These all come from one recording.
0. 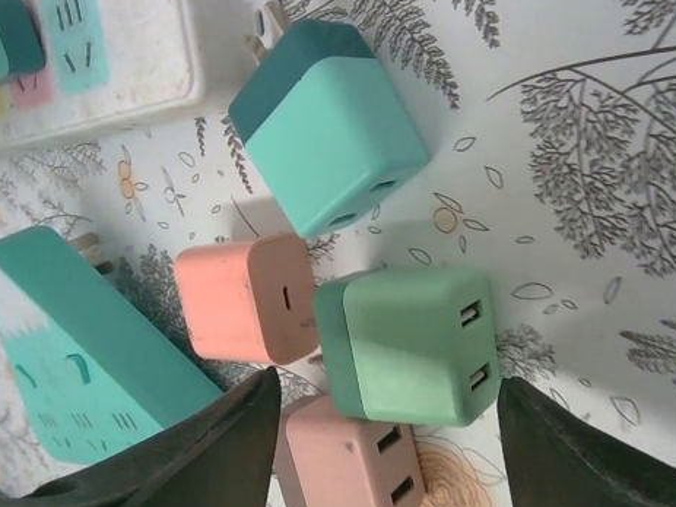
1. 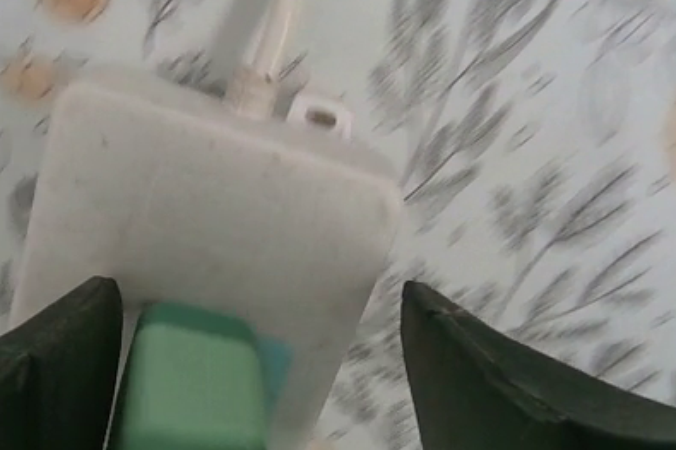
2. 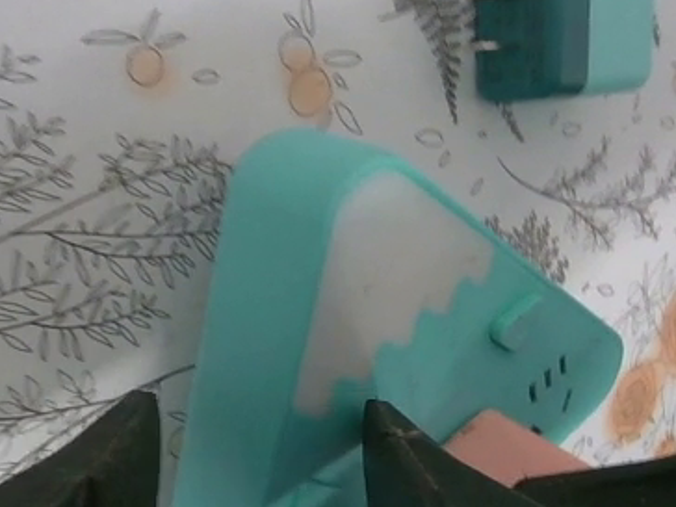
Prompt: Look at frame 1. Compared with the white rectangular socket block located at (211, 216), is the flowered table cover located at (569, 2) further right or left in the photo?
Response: Right

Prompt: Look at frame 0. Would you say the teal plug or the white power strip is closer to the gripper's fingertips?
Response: The teal plug

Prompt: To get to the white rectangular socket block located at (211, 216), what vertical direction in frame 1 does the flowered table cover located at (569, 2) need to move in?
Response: Down

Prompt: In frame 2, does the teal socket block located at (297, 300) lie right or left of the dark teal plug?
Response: Left

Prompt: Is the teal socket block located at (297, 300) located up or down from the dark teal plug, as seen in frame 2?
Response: Down

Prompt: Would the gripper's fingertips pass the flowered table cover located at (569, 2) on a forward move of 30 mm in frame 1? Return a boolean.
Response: False

